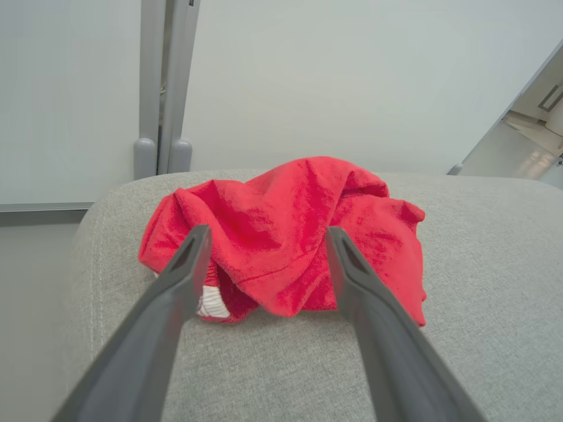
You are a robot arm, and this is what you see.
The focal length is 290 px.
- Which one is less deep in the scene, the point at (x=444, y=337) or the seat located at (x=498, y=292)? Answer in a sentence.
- The nearer one is the point at (x=444, y=337).
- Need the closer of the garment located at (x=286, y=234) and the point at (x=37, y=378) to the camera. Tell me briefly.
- The garment located at (x=286, y=234).
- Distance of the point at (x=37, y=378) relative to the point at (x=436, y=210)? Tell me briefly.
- Just about 61.8cm.
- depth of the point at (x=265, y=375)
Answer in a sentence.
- I'd say 17.7cm.
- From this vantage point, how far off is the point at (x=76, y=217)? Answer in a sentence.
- That's 60.3cm.
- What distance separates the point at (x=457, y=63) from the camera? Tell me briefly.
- Roughly 69.5cm from the viewpoint.
